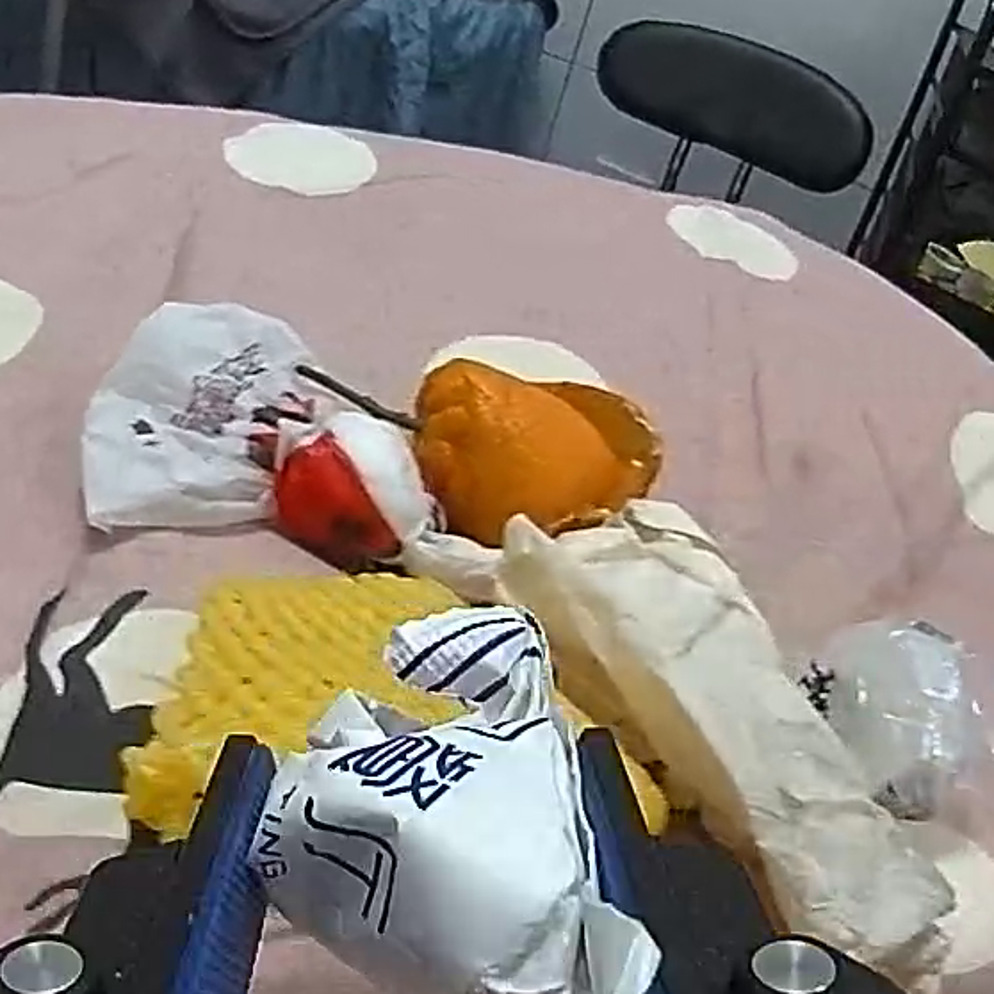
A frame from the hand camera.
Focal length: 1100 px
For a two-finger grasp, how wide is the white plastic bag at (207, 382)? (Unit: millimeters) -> 59 mm
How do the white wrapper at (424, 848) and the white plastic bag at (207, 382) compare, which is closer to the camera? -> the white wrapper
